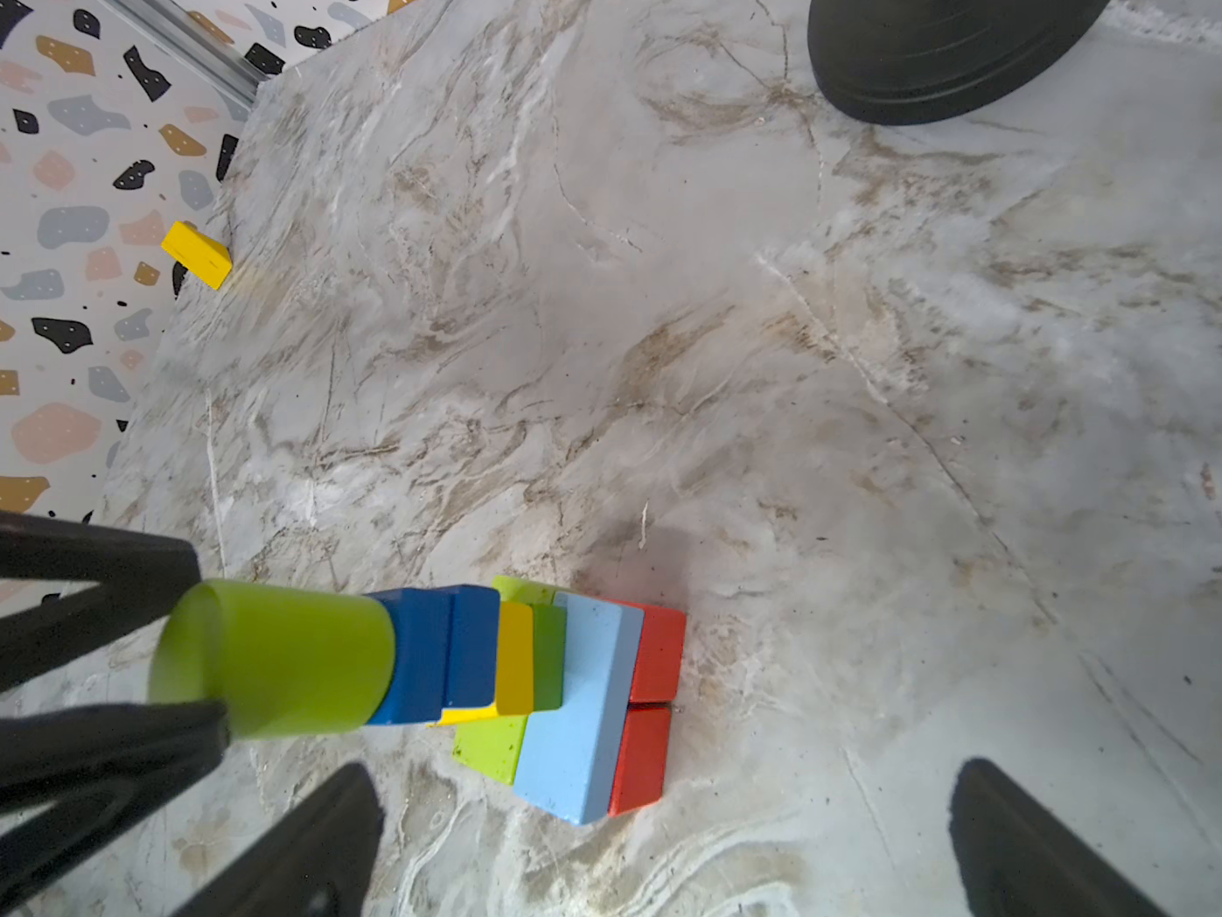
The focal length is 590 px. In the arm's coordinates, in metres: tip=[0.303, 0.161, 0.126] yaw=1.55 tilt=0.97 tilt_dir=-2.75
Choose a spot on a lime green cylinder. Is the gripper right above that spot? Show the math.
Lime green cylinder: at (285, 652)
Where the gripper would land: (841, 755)
Offset right in the image ≈ -0.073 m
Offset up in the image ≈ 0.022 m
Image right, in the arm's axes = (cos(yaw), sin(yaw)) = (cos(1.55), sin(1.55)) = (0.021, 1.000)
Image up, in the arm's axes = (-sin(yaw), cos(yaw)) = (-1.000, 0.021)
Move = offset right * image right + offset up * image up = -0.073 * (0.021, 1.000) + 0.022 * (-1.000, 0.021) = (-0.024, -0.073) m
New position = tip + move = (0.303, 0.161) + (-0.024, -0.073) = (0.279, 0.088) m
Length of the move = sqrt((-0.024)^2 + (-0.073)^2) = 0.077 m
Lined up (within 0.02 m)? 0.077 >= 0.02, so no
